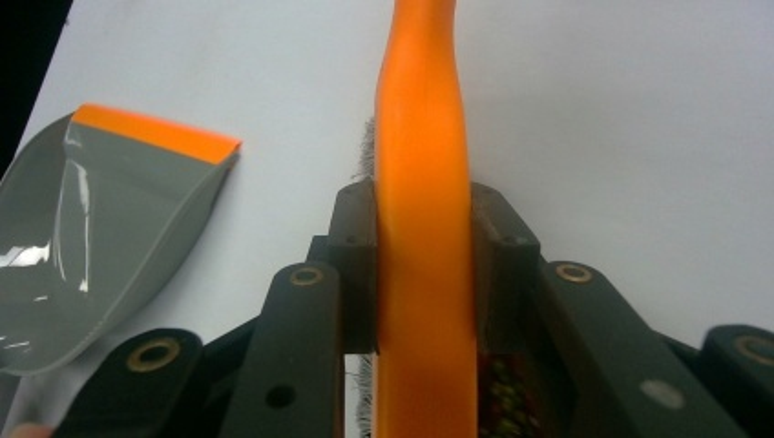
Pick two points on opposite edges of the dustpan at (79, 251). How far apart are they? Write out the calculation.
True size ≈ 15.2 cm
Edges: (22, 374), (144, 115)
Size in the image = √((144 − 22)² + (374 − 115)²) = 286 px
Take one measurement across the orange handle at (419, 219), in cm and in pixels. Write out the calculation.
True size ≈ 1.9 cm
Edges: (378, 219), (470, 219)
Size in the image = 470 − 378 = 92 px
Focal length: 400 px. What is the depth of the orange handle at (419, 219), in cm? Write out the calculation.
Distance = focal length × true size / size in the image = 400 × 1.9 / 92 = 8.3 cm
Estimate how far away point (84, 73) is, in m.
0.297
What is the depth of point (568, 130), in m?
0.133
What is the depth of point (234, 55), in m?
0.222
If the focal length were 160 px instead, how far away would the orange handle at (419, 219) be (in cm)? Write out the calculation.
Distance = focal length × true size / size in the image = 160 × 1.9 / 92 = 3.3 cm
